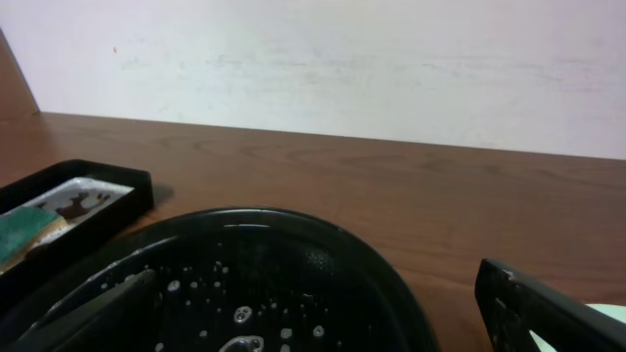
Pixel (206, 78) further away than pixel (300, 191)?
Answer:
yep
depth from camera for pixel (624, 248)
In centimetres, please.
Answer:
Its depth is about 33.8 centimetres.
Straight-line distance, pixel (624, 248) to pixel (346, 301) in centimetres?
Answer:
Close to 31.1 centimetres.
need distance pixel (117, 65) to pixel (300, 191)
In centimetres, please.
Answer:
The distance is about 55.9 centimetres.
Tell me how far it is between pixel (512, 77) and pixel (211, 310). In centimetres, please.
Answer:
roughly 53.3 centimetres
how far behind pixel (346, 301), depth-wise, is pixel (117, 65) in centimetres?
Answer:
About 42.7 centimetres further away.
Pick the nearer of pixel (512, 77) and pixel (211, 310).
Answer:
Pixel (211, 310).
